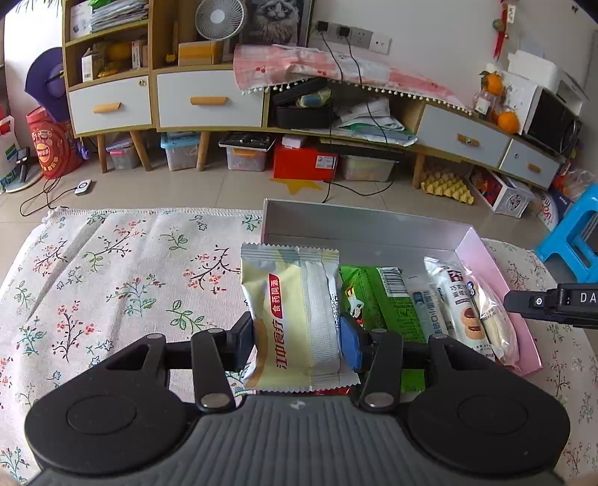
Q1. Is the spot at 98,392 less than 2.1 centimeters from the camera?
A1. No

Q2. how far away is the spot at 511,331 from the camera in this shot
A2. Close to 19.5 centimeters.

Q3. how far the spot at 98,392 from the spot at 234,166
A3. Somewhere around 101.2 centimeters.

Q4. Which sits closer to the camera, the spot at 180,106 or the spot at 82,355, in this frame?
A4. Going with the spot at 82,355.

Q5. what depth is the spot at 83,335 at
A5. Close to 17.5 centimeters.

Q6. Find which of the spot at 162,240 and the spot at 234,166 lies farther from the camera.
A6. I'd go with the spot at 234,166.

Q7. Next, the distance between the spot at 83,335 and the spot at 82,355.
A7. I'd say 2.0 centimeters.

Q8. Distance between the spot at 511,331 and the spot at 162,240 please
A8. Roughly 35.0 centimeters.

